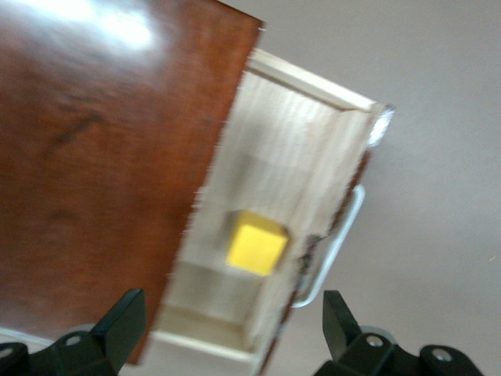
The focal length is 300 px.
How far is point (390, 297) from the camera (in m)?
0.541
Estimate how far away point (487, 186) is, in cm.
49.9
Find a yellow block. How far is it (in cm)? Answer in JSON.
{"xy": [260, 239], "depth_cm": 31.4}
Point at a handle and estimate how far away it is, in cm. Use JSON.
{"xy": [337, 238], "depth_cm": 31.1}
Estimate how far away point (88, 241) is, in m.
0.267
